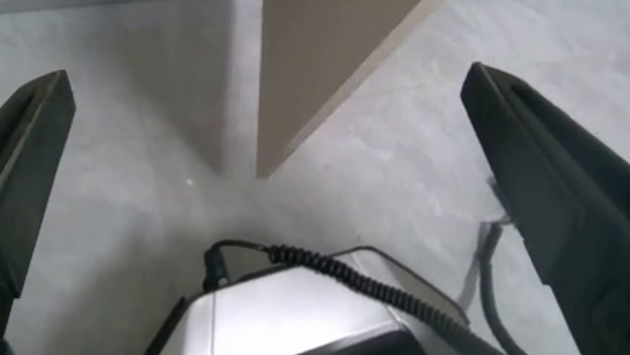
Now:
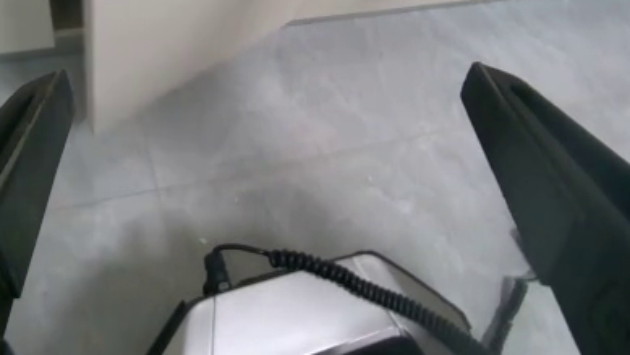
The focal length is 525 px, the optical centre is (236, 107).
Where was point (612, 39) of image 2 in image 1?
[590, 4]
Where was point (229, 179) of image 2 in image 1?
[215, 126]
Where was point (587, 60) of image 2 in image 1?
[564, 23]
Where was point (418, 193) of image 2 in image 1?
[398, 143]
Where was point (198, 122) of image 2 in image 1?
[185, 73]
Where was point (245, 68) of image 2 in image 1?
[231, 25]
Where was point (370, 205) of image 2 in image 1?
[351, 152]
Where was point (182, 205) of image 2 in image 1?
[169, 149]
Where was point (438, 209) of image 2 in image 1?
[417, 158]
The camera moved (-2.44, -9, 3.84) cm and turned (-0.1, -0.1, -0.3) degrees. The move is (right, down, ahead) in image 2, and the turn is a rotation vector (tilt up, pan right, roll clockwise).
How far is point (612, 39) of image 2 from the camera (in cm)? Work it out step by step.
In image 1: (590, 4)
Lens distortion: small
Without the rotation = (590, 4) rotated by (0.1, 0.1, 0.3) degrees = (592, 5)
Disparity in y = 5 − 39 = -34 px
Pixels from centre = 5 − 107 = -102 px
Depth = (focal length × move down − pixels from centre × move ahead) ÷ disparity = (525 × (-9) − (-102) × 3.84) ÷ (-34) = (-4725 − (-391.68)) ÷ (-34) = -4333.32 ÷ (-34) = 127.5 cm
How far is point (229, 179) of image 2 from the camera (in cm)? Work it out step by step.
In image 1: (215, 126)
Lens distortion: small
Without the rotation = (215, 126) rotated by (0.1, 0.1, 0.3) degrees = (216, 125)
Disparity in y = 125 − 179 = -54 px
Pixels from centre = 125 − 107 = 18 px
Depth = (focal length × move down − pixels from centre × move ahead) ÷ disparity = (525 × (-9) − 18 × 3.84) ÷ (-54) = (-4725 − 69.12) ÷ (-54) = -4794.12 ÷ (-54) = 88.8 cm
